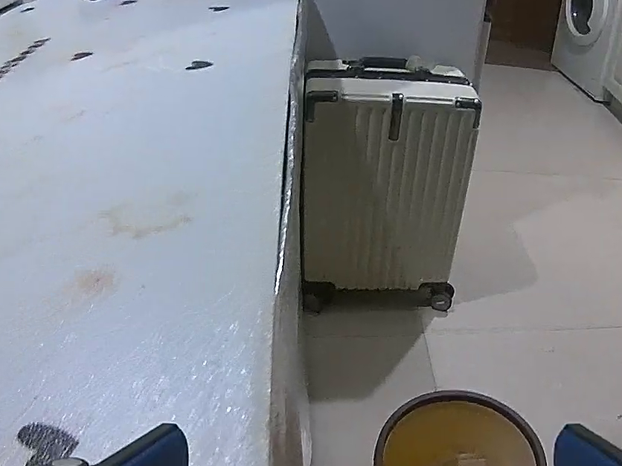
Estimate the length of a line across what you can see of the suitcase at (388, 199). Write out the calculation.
Real size ≈ 52.8 cm
Edge pixels: (385, 292), (393, 59)
Apparent size = √((393 − 385)² + (292 − 59)²) = 233 px
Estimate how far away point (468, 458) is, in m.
0.78
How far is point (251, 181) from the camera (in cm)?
32.4
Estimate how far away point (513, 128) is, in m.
2.20
